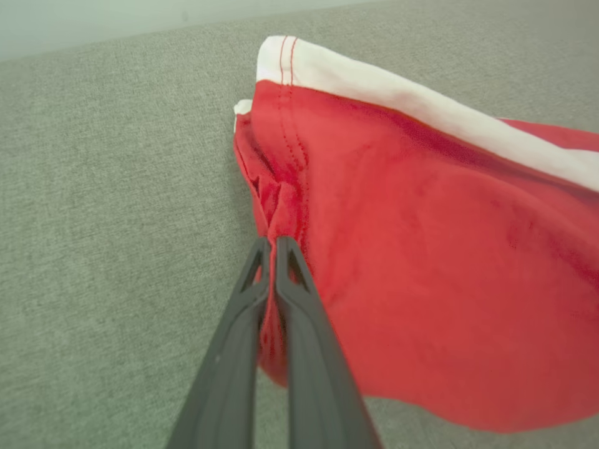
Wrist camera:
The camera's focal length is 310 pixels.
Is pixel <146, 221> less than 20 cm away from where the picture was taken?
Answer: yes
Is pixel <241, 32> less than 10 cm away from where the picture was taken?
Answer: no
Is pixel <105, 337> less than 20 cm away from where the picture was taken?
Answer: yes
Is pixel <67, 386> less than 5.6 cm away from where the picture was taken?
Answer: no
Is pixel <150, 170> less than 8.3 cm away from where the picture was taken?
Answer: no
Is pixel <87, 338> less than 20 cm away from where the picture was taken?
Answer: yes
